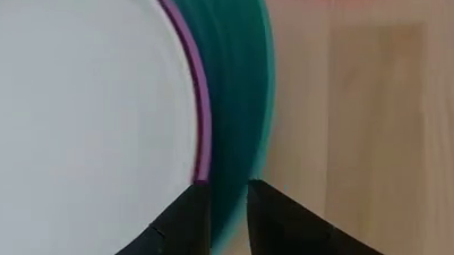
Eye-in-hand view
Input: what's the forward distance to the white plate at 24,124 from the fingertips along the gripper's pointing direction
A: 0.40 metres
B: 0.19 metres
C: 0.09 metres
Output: C
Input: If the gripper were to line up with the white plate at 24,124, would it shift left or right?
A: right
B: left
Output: B
